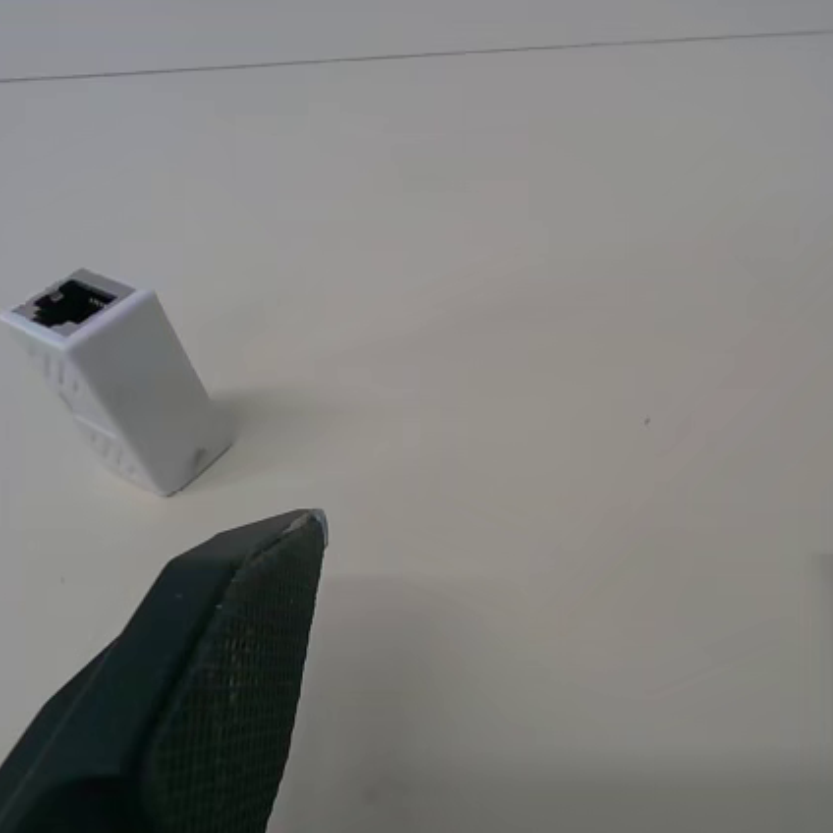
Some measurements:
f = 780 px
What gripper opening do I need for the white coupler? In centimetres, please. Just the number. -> 2.2
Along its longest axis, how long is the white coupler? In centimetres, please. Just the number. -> 3.9
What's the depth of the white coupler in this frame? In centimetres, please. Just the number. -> 12.4
